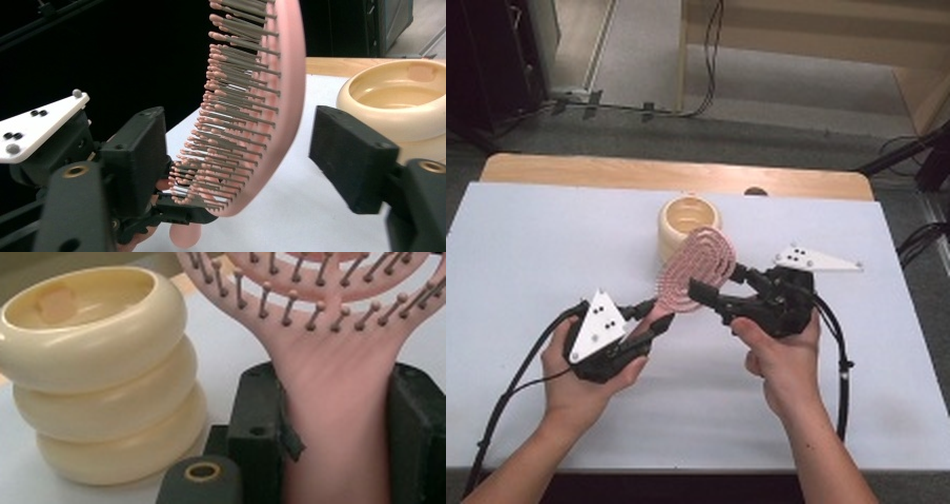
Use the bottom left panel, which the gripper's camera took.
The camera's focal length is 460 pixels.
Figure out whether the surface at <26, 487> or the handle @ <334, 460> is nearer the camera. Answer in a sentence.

Comparing the handle @ <334, 460> and the surface at <26, 487>, the smaller distance from the camera belongs to the handle @ <334, 460>.

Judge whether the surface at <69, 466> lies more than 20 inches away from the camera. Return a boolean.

False

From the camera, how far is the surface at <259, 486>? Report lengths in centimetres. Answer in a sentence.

The surface at <259, 486> lies at roughly 7.6 centimetres from the camera.

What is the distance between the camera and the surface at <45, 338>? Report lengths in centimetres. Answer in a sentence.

The surface at <45, 338> lies at roughly 23.0 centimetres from the camera.

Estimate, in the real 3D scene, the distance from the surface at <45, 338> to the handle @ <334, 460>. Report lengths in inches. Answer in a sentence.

The actual distance between the surface at <45, 338> and the handle @ <334, 460> is close to 7.0 inches.

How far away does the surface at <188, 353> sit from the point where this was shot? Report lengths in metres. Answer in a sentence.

The range from the camera to the surface at <188, 353> is 0.274 metres.

